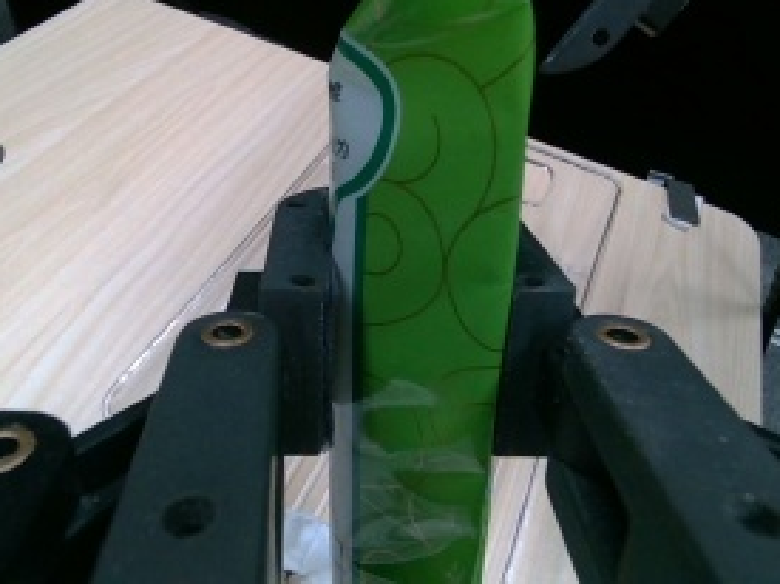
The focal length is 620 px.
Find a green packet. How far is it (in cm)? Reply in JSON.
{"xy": [429, 69], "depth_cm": 7.0}
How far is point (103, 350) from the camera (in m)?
0.33
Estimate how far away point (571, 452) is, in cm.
7.7
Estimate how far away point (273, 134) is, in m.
0.46
